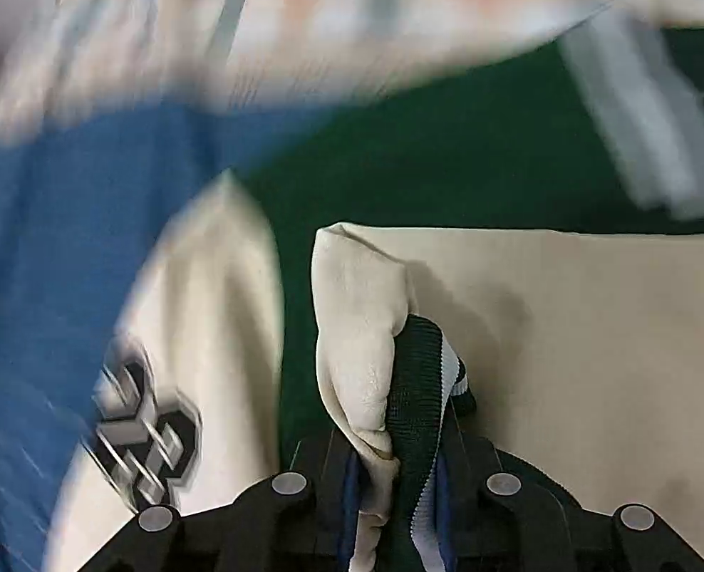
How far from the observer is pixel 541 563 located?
53mm

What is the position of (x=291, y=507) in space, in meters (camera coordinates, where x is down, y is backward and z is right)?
(0.041, -0.074, -0.012)

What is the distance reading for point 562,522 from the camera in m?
0.06

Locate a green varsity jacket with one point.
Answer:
(469, 145)

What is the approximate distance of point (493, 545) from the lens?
0.211 ft

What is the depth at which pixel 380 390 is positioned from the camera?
0.309 ft

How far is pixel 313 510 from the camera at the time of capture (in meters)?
0.08

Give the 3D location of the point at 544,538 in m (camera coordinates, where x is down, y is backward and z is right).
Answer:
(0.042, -0.058, 0.030)

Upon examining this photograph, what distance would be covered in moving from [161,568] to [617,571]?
77mm

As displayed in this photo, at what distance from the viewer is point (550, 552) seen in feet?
0.18

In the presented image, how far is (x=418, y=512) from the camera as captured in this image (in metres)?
0.09

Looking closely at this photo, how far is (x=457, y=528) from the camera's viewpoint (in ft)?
0.23
